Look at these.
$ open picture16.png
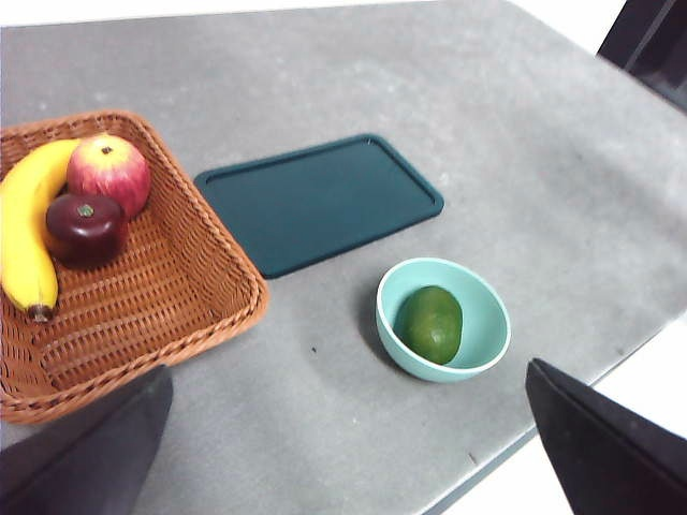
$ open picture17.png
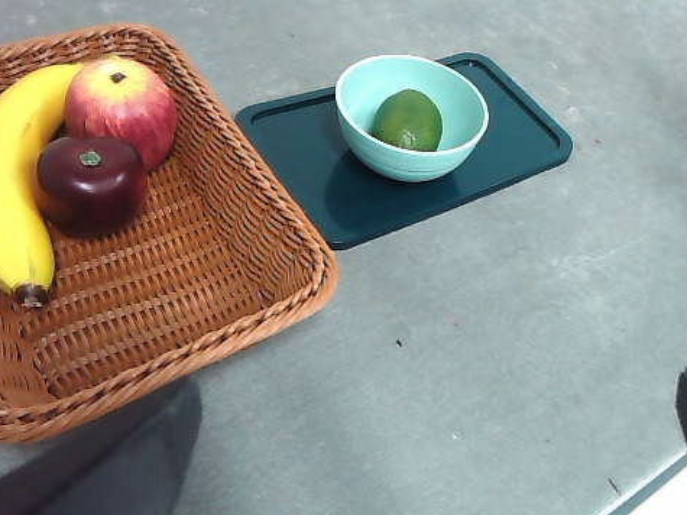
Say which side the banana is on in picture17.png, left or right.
Left.
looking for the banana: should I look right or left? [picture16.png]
Left.
